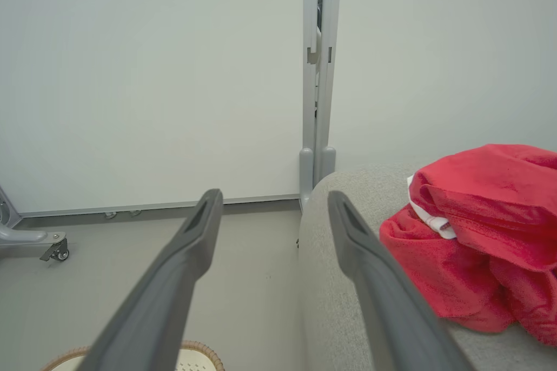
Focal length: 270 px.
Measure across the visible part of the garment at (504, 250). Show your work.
True size ≈ 15.0 cm
Edge pixels: (486, 331), (528, 146)
Apparent size = √((528 - 486)² + (331 - 146)²) = 190 px
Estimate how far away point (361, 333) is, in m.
0.239
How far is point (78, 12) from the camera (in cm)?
57.7
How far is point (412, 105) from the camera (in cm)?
70.3
